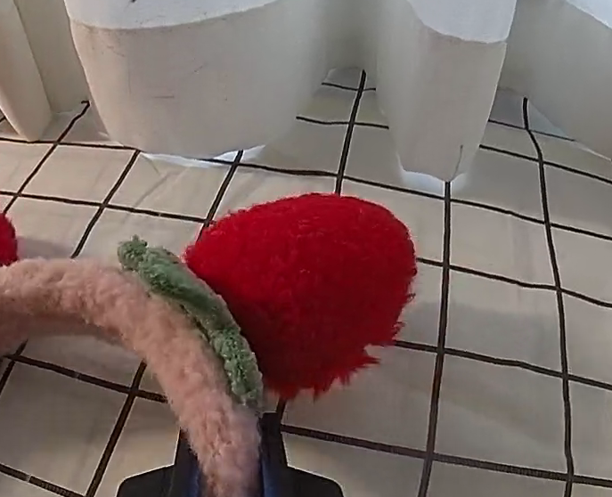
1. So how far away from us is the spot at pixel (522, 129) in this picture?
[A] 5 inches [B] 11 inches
[B]
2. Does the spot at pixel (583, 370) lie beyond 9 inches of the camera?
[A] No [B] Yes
[A]
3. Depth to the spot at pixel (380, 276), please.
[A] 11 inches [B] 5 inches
[B]
